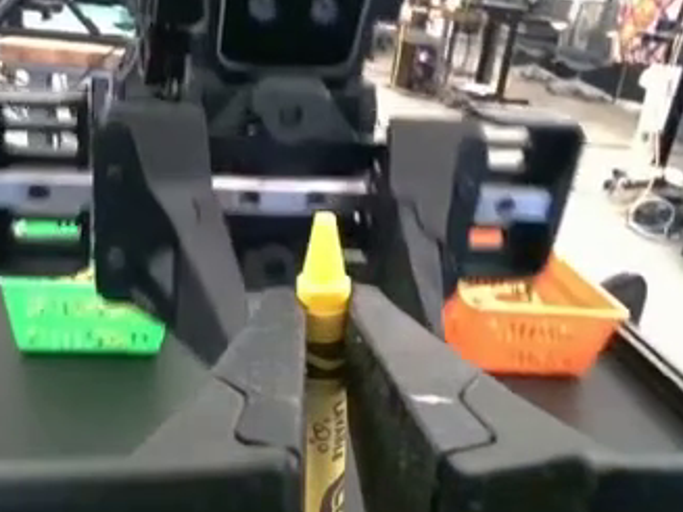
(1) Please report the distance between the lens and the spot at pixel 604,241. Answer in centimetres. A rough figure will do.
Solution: Somewhere near 331 centimetres.
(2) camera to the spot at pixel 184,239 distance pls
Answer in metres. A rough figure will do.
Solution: Looks like 0.15 metres.
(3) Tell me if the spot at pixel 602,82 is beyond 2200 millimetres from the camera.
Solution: Yes.
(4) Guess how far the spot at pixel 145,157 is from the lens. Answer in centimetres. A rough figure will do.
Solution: Estimated at 16 centimetres.
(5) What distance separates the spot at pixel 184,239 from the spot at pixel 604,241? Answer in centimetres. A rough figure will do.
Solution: I get 339 centimetres.
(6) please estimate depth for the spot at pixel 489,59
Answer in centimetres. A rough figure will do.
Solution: The camera is 477 centimetres from the spot at pixel 489,59.
